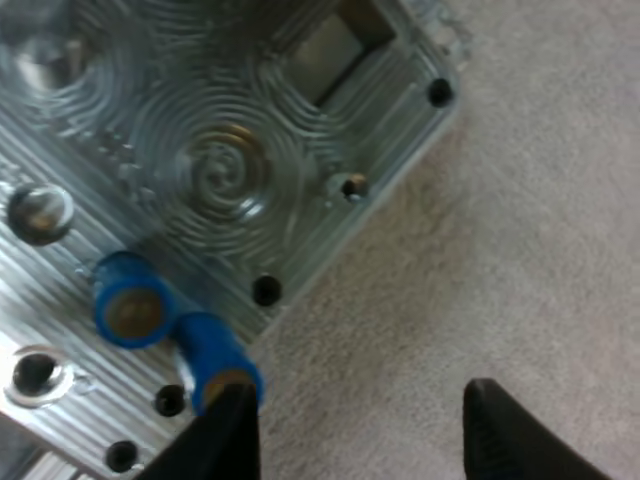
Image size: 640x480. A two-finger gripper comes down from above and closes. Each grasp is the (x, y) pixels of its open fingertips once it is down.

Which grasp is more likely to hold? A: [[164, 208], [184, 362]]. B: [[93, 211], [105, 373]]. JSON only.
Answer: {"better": "B", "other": "blocked"}

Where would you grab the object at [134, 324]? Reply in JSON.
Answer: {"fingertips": [[50, 320], [194, 264]]}

